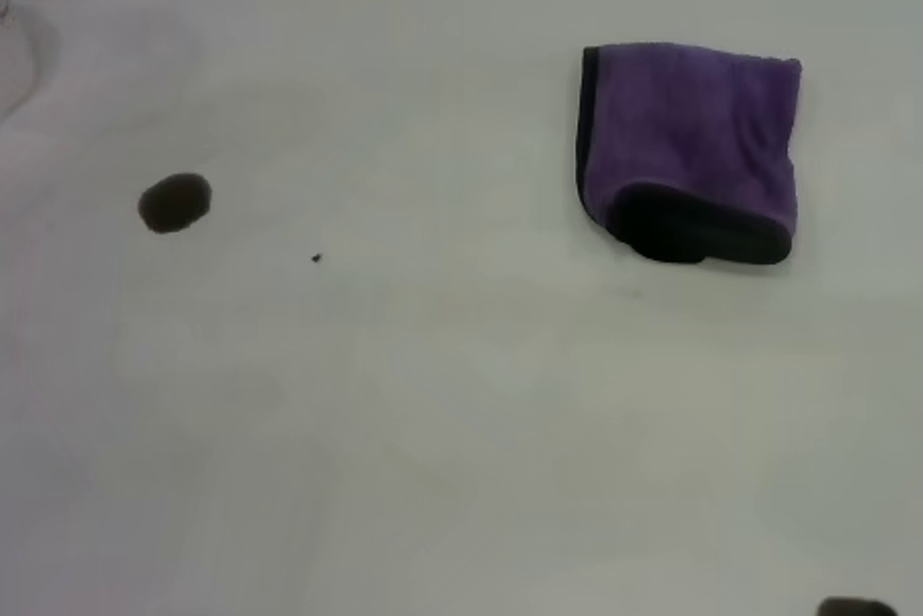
(1) Let's figure out how wide the stain seen at x=172, y=204 is.
Solution: 1.4 in.
(2) How much distance separates the camera from the stain seen at x=172, y=204?
Solution: 23.5 in.
